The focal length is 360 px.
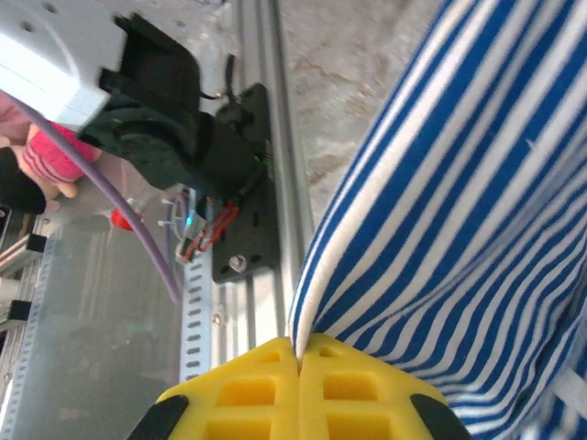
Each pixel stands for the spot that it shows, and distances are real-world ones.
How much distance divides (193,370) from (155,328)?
0.076 metres

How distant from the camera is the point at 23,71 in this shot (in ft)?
0.601

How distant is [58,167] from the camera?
1.789 ft

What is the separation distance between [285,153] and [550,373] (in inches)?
9.48

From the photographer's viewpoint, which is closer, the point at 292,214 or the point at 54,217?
the point at 292,214

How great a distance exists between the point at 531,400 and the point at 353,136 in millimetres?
199

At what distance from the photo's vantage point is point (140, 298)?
1.276 ft

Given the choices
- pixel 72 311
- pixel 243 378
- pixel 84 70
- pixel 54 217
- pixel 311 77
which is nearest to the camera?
pixel 243 378

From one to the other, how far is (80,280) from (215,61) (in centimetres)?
34.9

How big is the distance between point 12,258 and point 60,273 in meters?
0.157

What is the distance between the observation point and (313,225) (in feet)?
0.905

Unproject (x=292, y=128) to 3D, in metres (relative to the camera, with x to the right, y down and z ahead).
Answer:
(-0.002, -0.084, 0.326)

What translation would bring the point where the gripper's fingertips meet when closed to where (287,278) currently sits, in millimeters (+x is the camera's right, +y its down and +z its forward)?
(-7, 9, 181)

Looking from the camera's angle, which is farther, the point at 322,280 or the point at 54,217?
the point at 54,217

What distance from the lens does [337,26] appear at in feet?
1.092

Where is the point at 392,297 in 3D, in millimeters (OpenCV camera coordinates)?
(29, 23, 105)

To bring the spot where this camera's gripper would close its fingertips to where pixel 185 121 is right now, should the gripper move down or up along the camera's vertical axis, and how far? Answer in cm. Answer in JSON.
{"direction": "up", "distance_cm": 10.0}

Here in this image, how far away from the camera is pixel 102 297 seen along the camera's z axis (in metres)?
0.441

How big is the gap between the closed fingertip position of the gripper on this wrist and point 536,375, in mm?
130

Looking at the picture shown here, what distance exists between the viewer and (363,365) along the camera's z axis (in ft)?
0.244

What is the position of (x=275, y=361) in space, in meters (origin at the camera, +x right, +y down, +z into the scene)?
(-0.004, 0.031, 0.078)

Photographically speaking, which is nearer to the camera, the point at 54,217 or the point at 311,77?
the point at 311,77

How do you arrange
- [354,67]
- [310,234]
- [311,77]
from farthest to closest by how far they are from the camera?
1. [311,77]
2. [354,67]
3. [310,234]

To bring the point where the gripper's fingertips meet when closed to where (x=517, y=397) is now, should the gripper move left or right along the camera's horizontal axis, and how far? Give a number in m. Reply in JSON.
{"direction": "right", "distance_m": 0.099}

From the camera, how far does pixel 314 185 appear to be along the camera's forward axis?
288mm

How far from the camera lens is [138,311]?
385mm

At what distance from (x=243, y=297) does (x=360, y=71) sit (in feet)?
0.696
